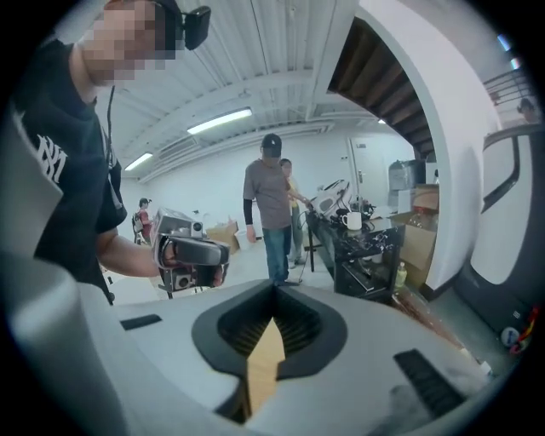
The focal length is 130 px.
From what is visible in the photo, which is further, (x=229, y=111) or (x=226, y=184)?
(x=226, y=184)

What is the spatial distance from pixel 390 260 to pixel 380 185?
2558 millimetres

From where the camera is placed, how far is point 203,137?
2497mm

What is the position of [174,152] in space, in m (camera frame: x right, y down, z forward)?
(-2.536, -1.689, 2.658)

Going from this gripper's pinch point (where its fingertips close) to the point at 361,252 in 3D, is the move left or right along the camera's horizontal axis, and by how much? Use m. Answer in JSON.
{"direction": "right", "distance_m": 0.442}

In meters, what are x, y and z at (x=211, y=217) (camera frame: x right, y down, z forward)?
(-1.599, 0.004, 3.168)

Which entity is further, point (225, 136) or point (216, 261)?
point (225, 136)

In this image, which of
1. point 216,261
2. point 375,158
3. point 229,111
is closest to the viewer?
point 216,261

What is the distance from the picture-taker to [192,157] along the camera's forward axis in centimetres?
281.8

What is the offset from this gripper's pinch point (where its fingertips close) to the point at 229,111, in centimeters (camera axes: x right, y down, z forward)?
(-77.0, -192.3, 175.1)

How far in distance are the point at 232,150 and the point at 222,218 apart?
1.709 metres

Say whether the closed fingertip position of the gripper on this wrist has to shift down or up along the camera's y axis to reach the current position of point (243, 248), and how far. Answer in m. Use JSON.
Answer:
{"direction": "down", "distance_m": 0.637}

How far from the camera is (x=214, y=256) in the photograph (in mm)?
161

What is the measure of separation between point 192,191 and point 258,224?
79.05 inches

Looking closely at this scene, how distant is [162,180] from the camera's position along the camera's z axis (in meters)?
3.151

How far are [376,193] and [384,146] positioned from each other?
1.229 meters

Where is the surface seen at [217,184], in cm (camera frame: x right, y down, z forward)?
(-139.6, -82.9, 304.5)

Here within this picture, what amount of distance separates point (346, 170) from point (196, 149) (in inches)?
142.64

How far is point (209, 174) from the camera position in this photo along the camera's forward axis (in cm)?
302.2

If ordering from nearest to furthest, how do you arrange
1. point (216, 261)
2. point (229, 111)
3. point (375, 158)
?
point (216, 261)
point (229, 111)
point (375, 158)

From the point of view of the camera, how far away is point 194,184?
10.135 ft

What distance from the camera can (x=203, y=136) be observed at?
2.463 metres

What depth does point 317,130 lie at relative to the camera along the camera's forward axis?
99.43 inches

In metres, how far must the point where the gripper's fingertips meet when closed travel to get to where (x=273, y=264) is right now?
1.170

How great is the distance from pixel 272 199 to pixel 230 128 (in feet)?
7.763

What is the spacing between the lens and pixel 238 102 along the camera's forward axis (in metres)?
1.728
